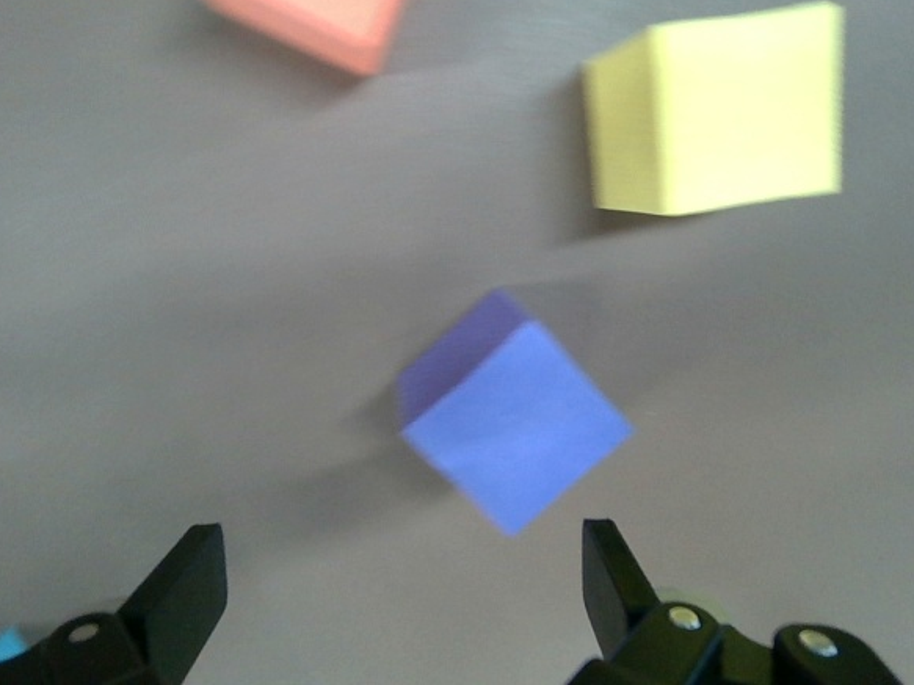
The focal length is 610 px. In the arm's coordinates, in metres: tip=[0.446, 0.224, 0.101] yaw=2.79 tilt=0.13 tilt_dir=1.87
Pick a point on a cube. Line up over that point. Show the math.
Cube: at (714, 113)
Where the gripper would land: (398, 393)
Offset right in the picture ≈ 0.105 m
Offset up in the picture ≈ 0.113 m
Picture right, in the arm's axes = (cos(yaw), sin(yaw)) = (cos(2.79), sin(2.79)) = (-0.939, 0.344)
Picture up, in the arm's axes = (-sin(yaw), cos(yaw)) = (-0.344, -0.939)
Move = offset right * picture right + offset up * picture up = 0.105 * (-0.939, 0.344) + 0.113 * (-0.344, -0.939) = (-0.137, -0.070) m
New position = tip + move = (0.446, 0.224) + (-0.137, -0.070) = (0.309, 0.154) m
Length of the move = sqrt((-0.137)^2 + (-0.070)^2) = 0.154 m
Already lined up (within 0.02 m)? 0.154 >= 0.02, so no
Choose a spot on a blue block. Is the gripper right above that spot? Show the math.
Blue block: at (505, 414)
Where the gripper would land: (398, 393)
Offset right in the picture ≈ 0.037 m
Offset up in the picture ≈ 0.012 m (measured in the arm's xy plane; from this camera angle, the point appears below the landing spot)
Picture right, in the arm's axes = (cos(yaw), sin(yaw)) = (cos(2.79), sin(2.79)) = (-0.939, 0.344)
Picture up, in the arm's axes = (-sin(yaw), cos(yaw)) = (-0.344, -0.939)
Move = offset right * picture right + offset up * picture up = 0.037 * (-0.939, 0.344) + 0.012 * (-0.344, -0.939) = (-0.039, 0.001) m
New position = tip + move = (0.446, 0.224) + (-0.039, 0.001) = (0.407, 0.225) m
Length of the move = sqrt((-0.039)^2 + 0.001^2) = 0.039 m
Lined up (within 0.02 m)? 0.039 >= 0.02, so no
